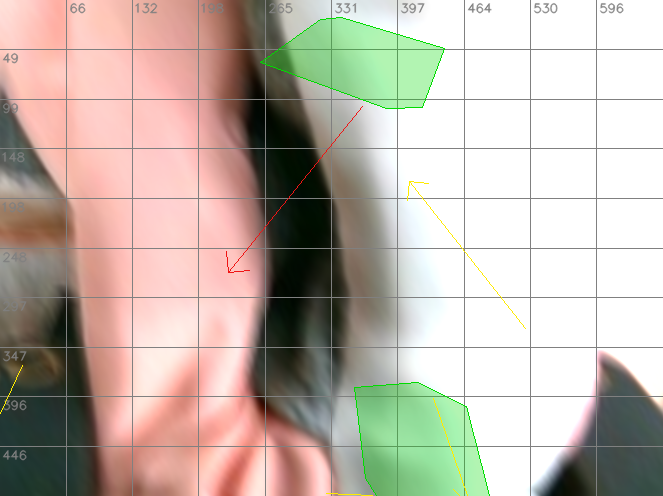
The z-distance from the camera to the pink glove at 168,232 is 2.5 in.
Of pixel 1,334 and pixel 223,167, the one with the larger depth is pixel 1,334.
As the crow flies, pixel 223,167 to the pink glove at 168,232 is 0.3 in.
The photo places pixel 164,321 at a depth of 2.6 in.
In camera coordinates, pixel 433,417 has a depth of 2.5 in.
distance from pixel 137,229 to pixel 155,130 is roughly 0.4 in
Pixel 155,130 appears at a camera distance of 2.5 in.
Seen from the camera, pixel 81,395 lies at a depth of 2.8 in.
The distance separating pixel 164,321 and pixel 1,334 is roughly 5.7 in.
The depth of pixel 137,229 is 2.5 in.
